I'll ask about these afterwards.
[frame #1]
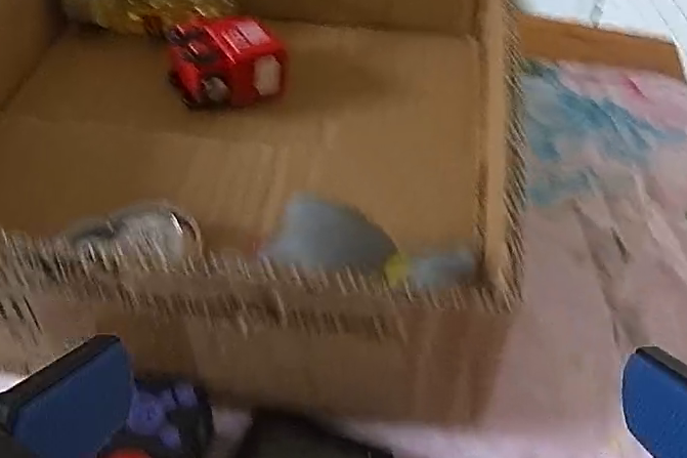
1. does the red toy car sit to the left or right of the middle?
left
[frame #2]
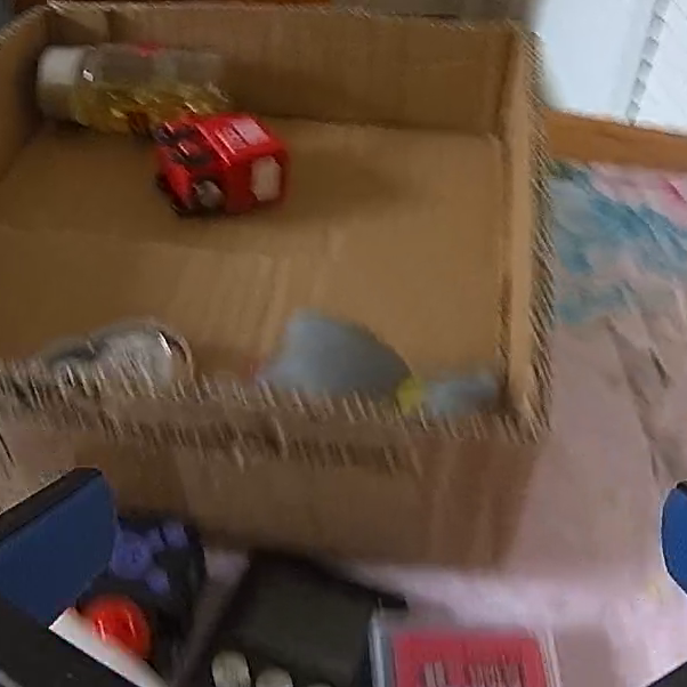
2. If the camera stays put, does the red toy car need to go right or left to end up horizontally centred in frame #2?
right
